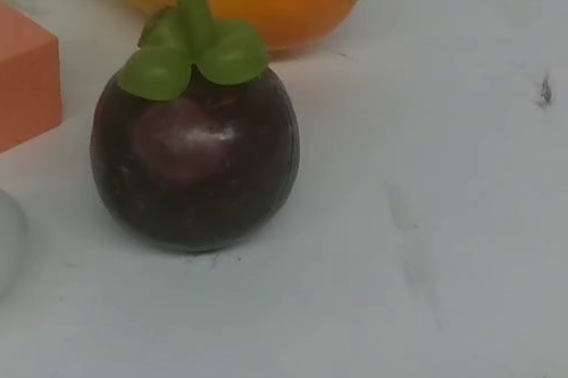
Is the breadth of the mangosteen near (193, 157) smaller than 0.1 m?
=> yep
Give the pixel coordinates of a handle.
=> not in view
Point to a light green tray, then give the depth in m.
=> no light green tray in this image
